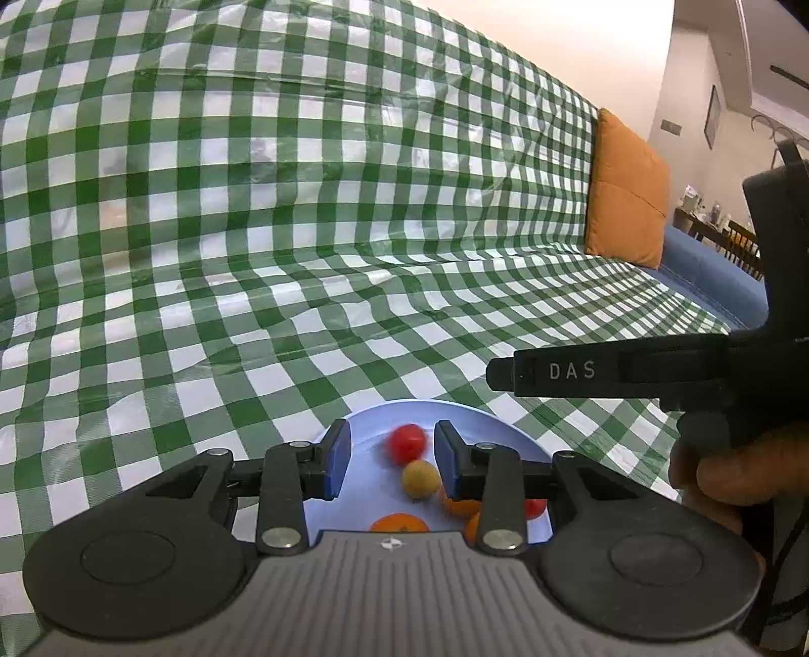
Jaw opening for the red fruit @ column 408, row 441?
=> roughly 29 mm
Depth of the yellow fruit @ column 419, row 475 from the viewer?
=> roughly 230 mm
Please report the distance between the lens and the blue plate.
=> roughly 229 mm
